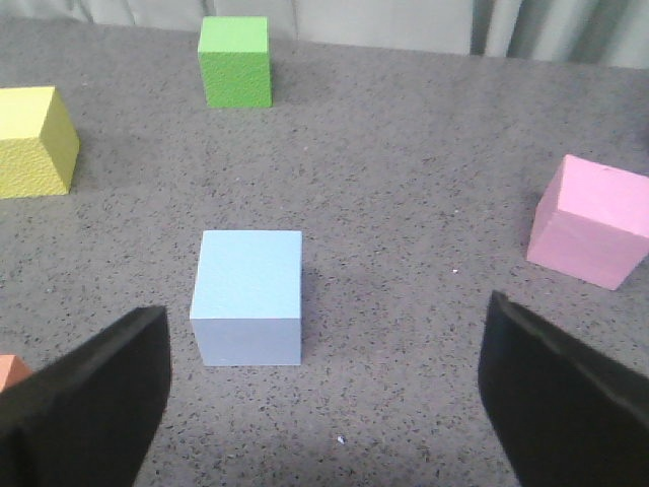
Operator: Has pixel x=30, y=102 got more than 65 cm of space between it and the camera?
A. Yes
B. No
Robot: B.
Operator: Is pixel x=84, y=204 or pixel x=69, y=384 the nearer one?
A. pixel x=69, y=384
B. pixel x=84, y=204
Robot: A.
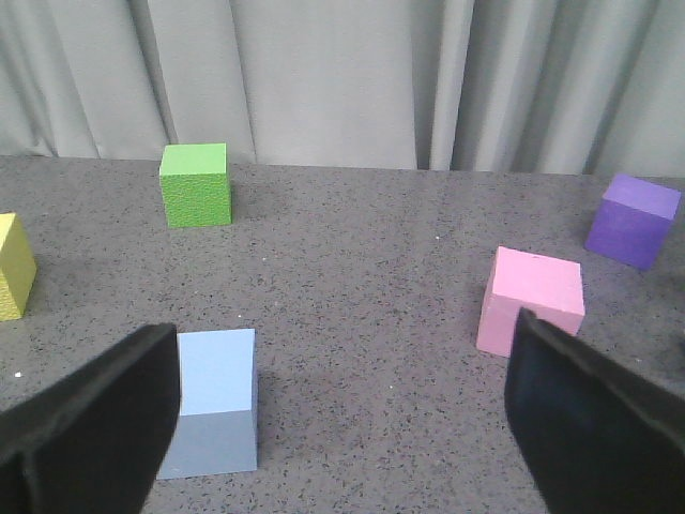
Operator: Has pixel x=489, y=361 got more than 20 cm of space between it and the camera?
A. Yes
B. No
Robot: A.
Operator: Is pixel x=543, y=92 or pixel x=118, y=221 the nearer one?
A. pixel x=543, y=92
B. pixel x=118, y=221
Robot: B.
